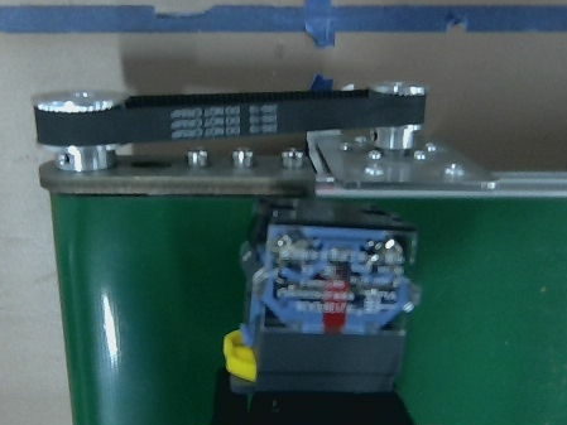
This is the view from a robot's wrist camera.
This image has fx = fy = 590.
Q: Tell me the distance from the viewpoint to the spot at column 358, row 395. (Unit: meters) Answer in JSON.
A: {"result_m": 0.145}
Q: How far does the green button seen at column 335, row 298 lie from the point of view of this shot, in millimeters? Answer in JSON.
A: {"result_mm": 141}
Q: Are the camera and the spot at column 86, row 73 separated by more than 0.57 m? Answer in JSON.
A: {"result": false}
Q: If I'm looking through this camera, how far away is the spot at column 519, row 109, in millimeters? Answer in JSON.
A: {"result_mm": 244}
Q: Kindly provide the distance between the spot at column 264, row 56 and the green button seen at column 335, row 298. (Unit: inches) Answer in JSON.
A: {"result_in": 4.8}
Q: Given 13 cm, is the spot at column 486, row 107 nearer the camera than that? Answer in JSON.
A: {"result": false}
